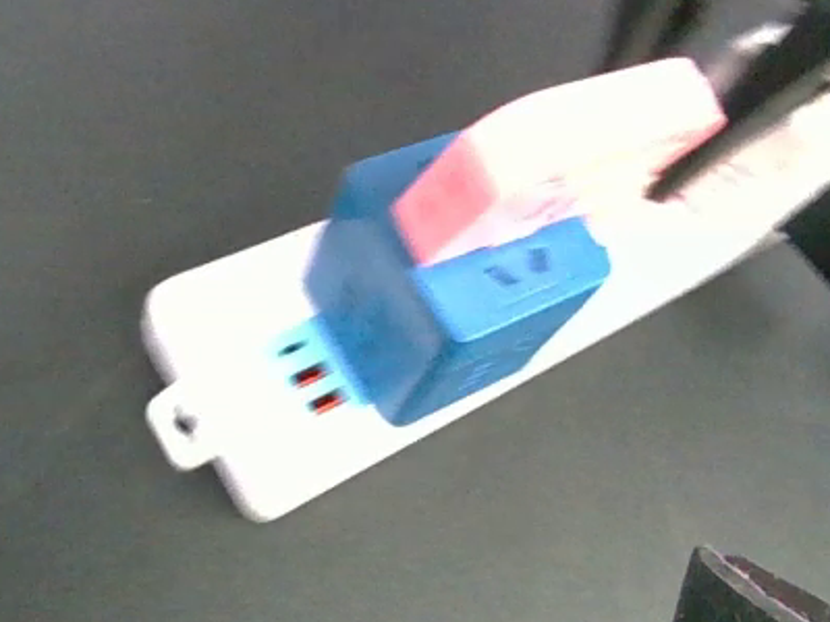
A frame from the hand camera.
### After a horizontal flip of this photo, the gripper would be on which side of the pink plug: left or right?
right

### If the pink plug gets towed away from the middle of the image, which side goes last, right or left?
left

